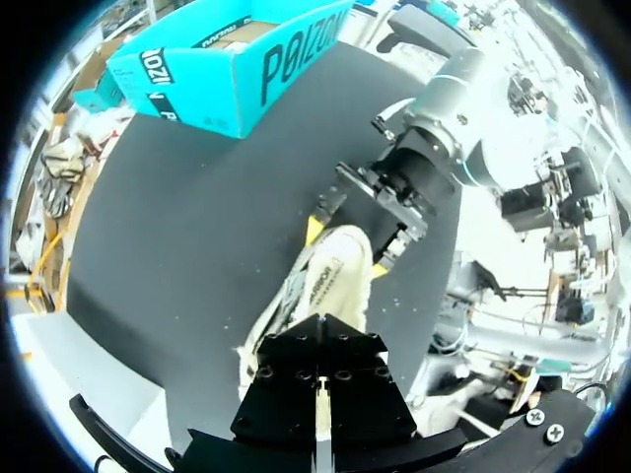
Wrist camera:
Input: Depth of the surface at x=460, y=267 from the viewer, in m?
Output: 0.895
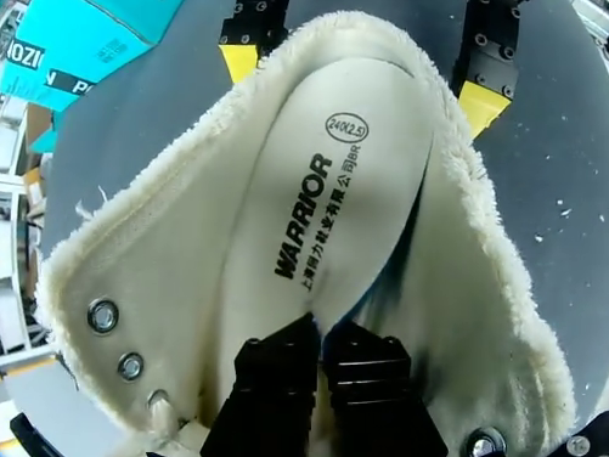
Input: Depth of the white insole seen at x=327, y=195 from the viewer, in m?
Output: 0.095
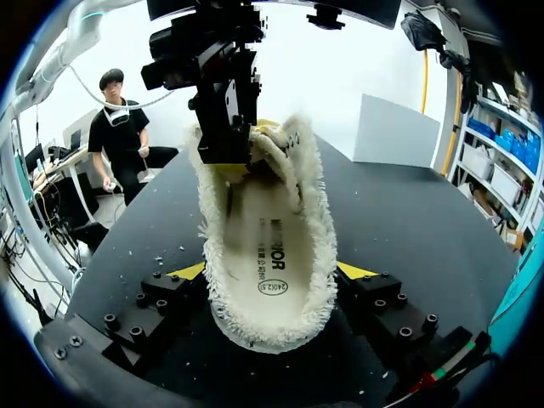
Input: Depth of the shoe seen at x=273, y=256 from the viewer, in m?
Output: 0.118
